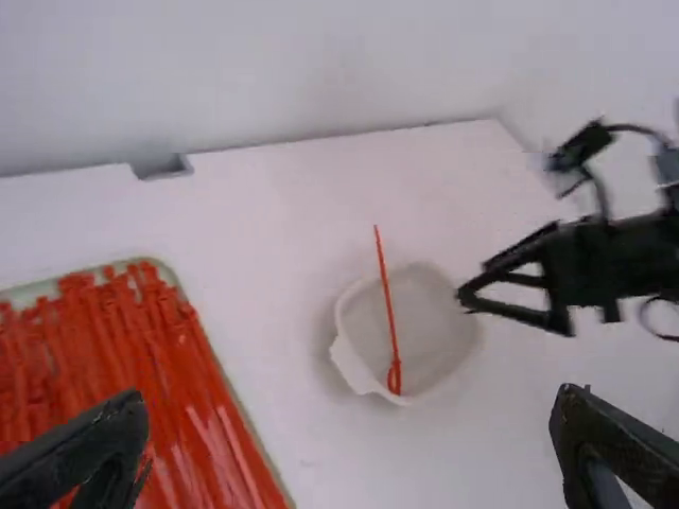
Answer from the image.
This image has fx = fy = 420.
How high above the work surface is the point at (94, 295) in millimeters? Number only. 15
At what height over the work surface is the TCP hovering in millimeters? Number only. 296
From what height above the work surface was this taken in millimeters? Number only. 384
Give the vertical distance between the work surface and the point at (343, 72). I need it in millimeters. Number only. 104
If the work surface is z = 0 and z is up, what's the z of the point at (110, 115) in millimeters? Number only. 51
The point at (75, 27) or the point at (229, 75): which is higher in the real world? point at (75, 27)
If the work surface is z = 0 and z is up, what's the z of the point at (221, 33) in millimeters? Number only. 149
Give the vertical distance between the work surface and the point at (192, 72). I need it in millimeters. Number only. 102
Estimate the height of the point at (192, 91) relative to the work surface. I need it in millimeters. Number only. 78
